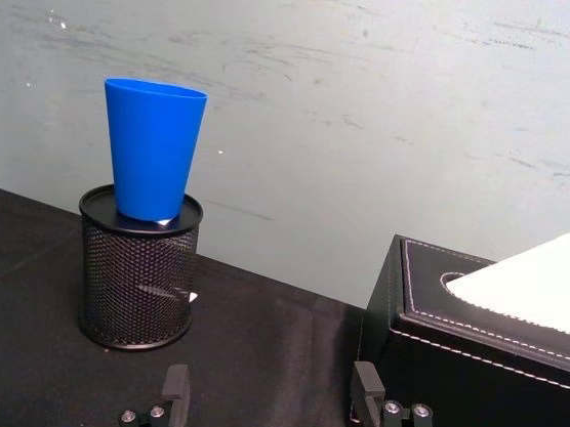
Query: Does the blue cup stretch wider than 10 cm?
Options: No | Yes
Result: No
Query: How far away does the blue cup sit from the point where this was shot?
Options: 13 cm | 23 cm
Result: 23 cm
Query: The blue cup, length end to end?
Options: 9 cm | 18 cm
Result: 9 cm
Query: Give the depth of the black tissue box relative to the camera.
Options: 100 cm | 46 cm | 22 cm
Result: 22 cm
